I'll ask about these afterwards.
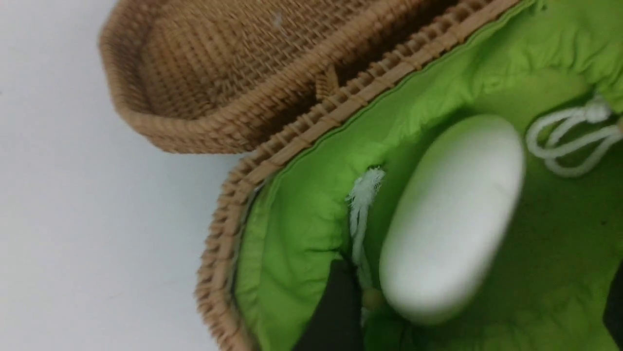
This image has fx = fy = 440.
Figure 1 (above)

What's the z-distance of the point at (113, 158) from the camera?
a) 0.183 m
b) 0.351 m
b)
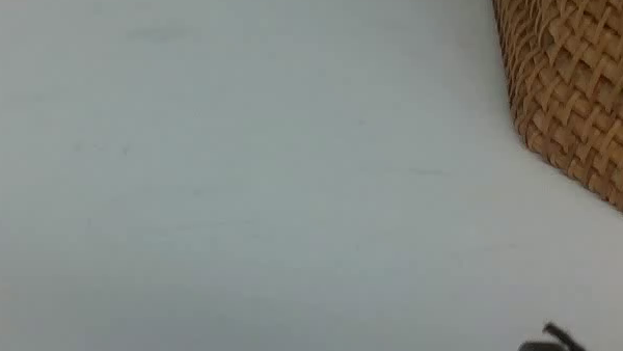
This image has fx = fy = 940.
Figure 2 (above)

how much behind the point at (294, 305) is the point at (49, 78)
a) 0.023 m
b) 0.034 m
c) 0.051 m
c)
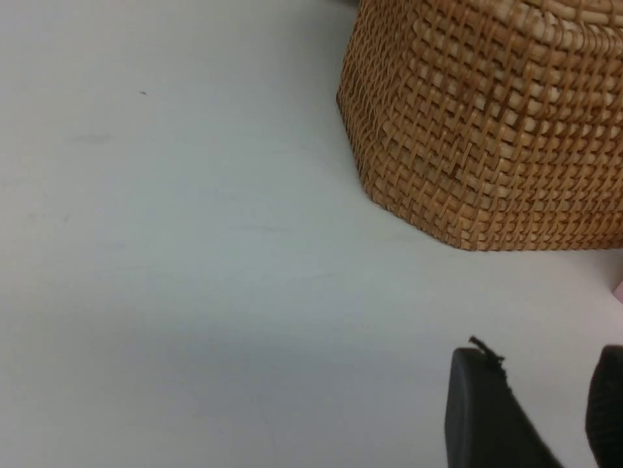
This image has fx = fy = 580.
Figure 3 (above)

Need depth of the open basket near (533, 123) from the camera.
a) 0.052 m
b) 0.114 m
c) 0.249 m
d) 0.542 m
c)
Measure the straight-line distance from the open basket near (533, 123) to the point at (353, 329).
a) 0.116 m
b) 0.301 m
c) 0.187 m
a)
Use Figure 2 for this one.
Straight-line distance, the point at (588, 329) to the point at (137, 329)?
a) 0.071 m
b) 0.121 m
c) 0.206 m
b)
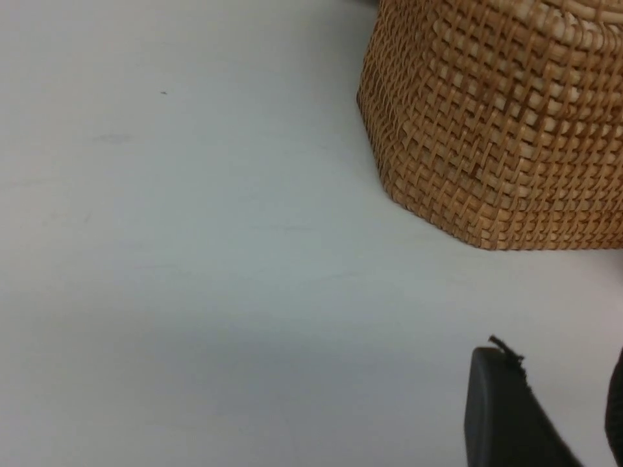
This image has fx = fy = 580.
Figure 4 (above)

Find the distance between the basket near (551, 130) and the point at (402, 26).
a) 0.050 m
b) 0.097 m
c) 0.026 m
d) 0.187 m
b)
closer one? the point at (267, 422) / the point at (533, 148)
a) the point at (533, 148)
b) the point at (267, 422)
b)
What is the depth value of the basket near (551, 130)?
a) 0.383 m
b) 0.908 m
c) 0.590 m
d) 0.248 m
d)
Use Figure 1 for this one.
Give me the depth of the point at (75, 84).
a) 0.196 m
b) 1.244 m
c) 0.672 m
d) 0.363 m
d)
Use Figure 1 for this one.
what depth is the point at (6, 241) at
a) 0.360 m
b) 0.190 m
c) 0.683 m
a)
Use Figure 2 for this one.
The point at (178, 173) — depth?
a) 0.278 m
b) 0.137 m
a)
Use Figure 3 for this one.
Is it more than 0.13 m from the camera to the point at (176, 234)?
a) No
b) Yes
b)
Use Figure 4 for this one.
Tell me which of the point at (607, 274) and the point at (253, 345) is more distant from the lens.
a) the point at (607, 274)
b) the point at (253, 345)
a)
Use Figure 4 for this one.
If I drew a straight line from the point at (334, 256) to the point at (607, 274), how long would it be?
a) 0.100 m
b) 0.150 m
b)
